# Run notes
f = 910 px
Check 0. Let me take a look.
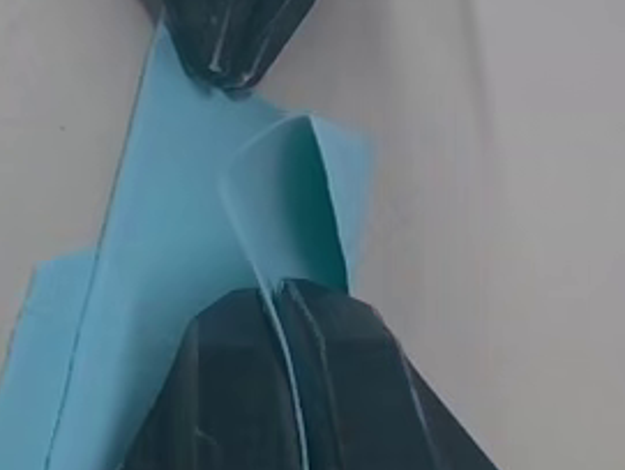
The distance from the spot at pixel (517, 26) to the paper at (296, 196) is 141 mm.
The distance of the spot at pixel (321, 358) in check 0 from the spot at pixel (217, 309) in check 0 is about 15 mm.
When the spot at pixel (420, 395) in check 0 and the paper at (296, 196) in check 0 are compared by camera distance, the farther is the paper at (296, 196) in check 0.
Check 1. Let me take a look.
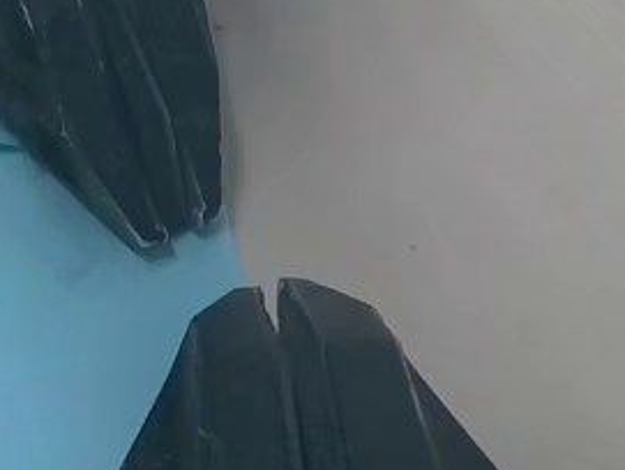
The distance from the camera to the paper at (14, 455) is 96 mm.
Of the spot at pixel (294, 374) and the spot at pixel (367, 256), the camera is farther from the spot at pixel (367, 256).
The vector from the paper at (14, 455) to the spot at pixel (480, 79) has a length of 85 mm.
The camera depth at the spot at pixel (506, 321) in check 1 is 120 mm.
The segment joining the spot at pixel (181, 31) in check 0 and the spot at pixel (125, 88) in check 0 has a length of 12 mm.
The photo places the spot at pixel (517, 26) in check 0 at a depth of 249 mm.
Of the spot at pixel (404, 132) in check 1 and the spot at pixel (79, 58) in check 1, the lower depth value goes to the spot at pixel (79, 58) in check 1.
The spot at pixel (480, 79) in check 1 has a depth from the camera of 137 mm.
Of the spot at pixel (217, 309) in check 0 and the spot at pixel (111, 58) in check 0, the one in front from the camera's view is the spot at pixel (217, 309) in check 0.
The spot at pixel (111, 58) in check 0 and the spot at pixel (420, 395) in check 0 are 76 mm apart.
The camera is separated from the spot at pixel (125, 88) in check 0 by 128 mm.
